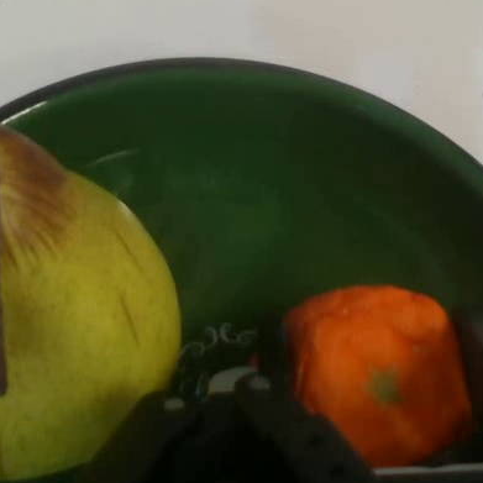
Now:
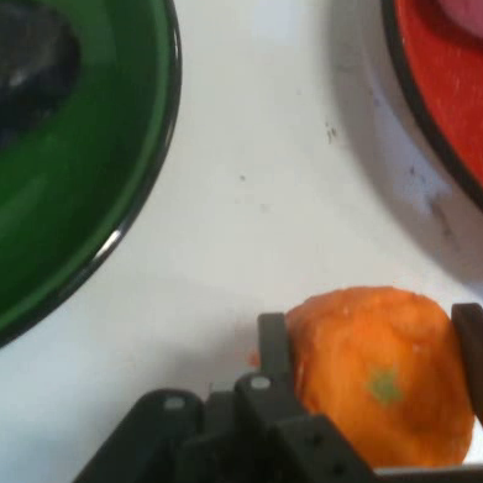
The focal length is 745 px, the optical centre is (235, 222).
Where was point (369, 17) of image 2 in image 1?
out of view
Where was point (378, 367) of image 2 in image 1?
moved
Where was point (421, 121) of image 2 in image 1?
out of view
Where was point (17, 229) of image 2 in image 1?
out of view
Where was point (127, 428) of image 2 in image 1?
on the gripper
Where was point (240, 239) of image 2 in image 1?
out of view
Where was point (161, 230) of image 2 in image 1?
out of view
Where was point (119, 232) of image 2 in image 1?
out of view
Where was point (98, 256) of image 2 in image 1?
out of view
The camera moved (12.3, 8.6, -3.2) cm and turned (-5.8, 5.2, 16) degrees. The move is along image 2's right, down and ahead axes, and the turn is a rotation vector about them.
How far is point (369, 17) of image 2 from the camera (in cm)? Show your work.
Same point in image 1: out of view, so can't triangulate
Depth ≈ 30.2 cm
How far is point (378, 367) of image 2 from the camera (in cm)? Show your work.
Same point in image 1: it moved, so can't triangulate
Depth ≈ 16.2 cm
